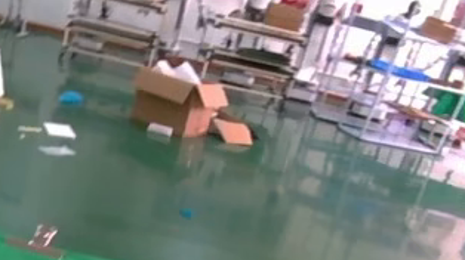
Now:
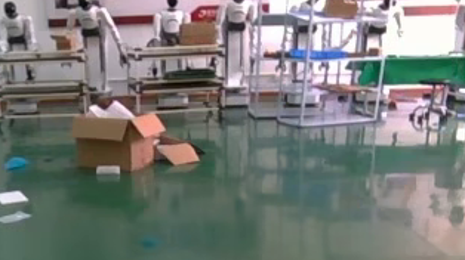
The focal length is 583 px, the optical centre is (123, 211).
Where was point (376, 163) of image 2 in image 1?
[424, 196]
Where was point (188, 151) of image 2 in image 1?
[243, 132]
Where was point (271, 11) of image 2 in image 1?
[364, 13]
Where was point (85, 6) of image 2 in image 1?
out of view
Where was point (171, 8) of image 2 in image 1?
out of view
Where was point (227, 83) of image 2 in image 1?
[298, 75]
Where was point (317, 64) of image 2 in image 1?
[394, 80]
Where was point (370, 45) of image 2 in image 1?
[455, 75]
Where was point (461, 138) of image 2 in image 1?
out of view
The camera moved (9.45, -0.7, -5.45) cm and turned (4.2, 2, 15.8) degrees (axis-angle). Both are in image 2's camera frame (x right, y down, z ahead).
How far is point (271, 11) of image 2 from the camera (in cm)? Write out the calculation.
Match in image 1: (364, 13)
Lens distortion: small
With the camera's turn undone = (364, 13) rotated by (-4.2, -2, -15.8) degrees = (280, 8)
Disparity in x = 280 - 271 = 9 px, too small to triangulate
Depth by eye ≈ 686.0 cm
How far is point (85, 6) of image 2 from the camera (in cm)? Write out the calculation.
Match in image 1: out of view, so can't triangulate
Depth by eye ≈ 685.3 cm
